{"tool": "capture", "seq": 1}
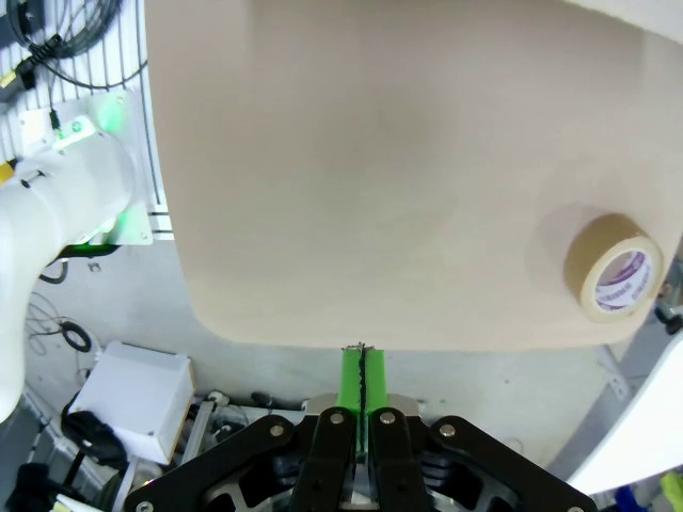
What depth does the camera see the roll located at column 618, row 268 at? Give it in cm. approximately 33.9 cm
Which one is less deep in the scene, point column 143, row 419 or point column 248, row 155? point column 248, row 155
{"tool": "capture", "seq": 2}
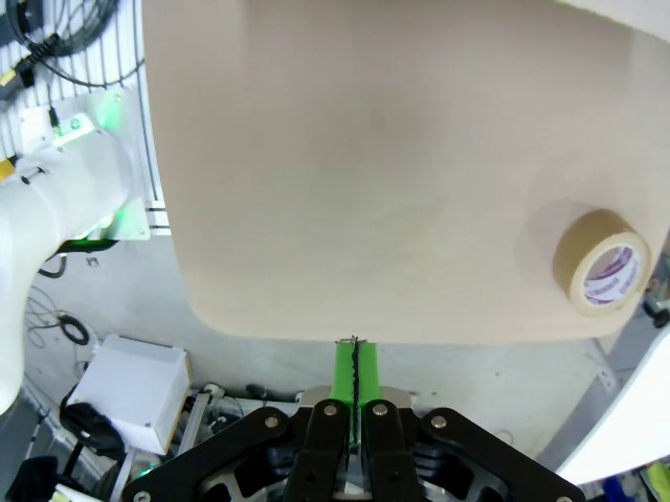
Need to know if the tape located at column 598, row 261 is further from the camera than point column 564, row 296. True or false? false
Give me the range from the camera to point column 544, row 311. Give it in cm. approximately 41.9 cm
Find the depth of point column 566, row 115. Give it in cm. approximately 29.6 cm
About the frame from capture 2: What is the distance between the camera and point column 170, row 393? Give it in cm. approximately 156.8 cm
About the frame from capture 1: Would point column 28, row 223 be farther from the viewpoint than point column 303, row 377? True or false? false
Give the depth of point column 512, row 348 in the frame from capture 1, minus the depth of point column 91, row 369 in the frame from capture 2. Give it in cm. -105.7 cm
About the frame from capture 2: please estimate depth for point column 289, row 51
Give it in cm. approximately 28.6 cm
